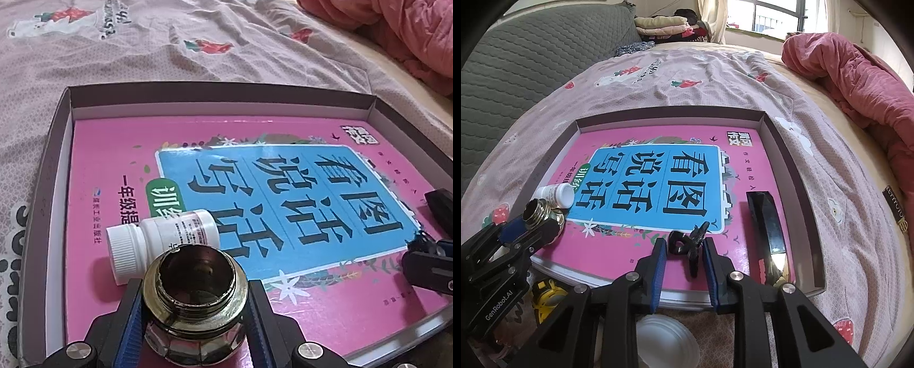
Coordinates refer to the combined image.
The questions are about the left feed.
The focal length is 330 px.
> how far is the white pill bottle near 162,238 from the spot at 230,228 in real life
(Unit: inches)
About 2.1 inches
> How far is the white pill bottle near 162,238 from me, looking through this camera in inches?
About 5.1 inches
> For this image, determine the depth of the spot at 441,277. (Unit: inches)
About 5.6 inches
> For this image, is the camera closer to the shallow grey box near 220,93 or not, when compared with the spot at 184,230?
No
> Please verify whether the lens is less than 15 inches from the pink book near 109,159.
Yes
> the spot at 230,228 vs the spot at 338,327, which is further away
The spot at 230,228
